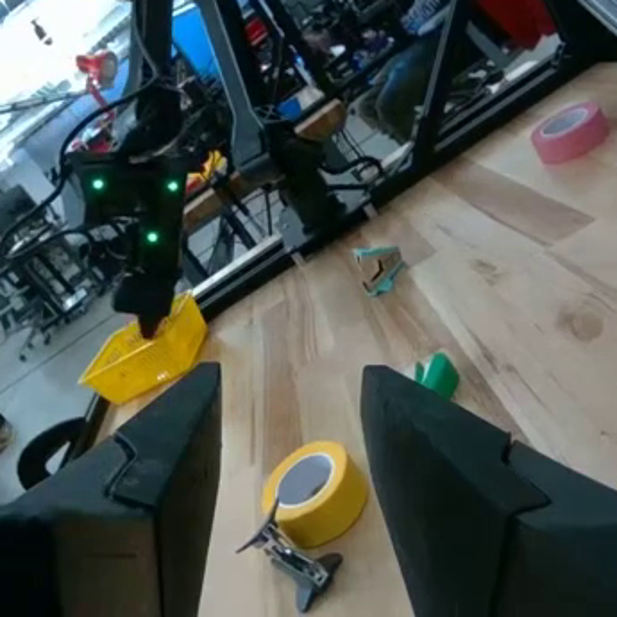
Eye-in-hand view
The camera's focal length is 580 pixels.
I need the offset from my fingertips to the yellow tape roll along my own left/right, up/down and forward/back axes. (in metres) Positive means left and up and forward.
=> -0.031, -0.166, 0.195
